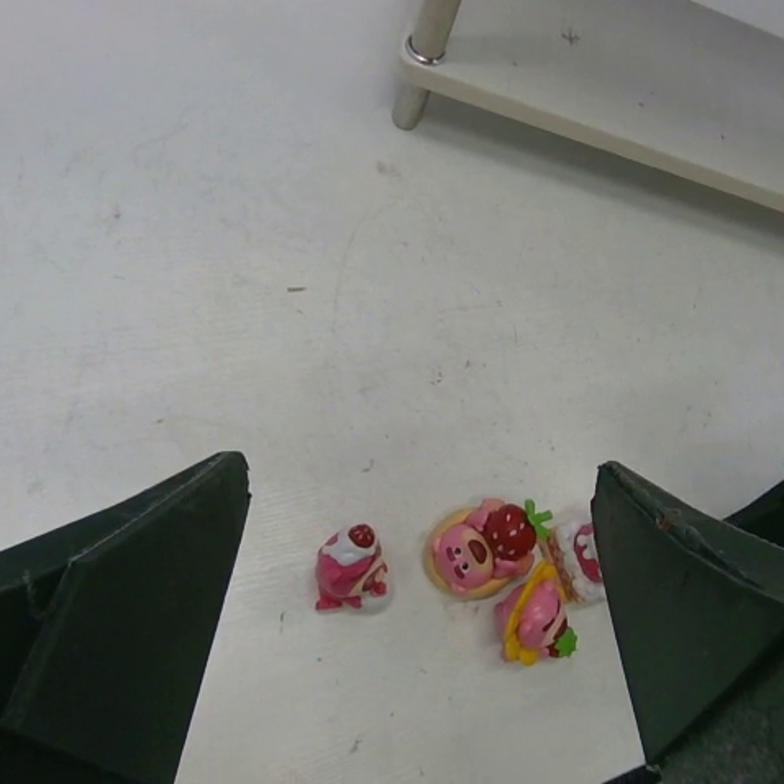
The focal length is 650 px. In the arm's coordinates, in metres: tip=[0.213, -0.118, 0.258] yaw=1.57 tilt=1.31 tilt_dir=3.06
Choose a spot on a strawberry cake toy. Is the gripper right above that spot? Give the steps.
Strawberry cake toy: pixel (350, 563)
Where the gripper would land: (308, 593)
Gap right in the picture ≈ 0.014 m
Gap up in the picture ≈ 0.008 m
Picture right, in the arm's axes = (cos(yaw), sin(yaw)) = (cos(1.57), sin(1.57)) = (0.001, 1.000)
Picture up, in the arm's axes = (-sin(yaw), cos(yaw)) = (-1.000, 0.001)
Move = gap right × picture right + gap up × picture up = 0.014 × (0.001, 1.000) + 0.008 × (-1.000, 0.001) = (-0.008, 0.014) m
Goal = tip + move = (0.213, -0.118) + (-0.008, 0.014) = (0.205, -0.104) m
Distance to move = √((-0.008)² + 0.014²) = 0.016 m
Lined up (within 0.02 m)? 0.016 < 0.02, so yes
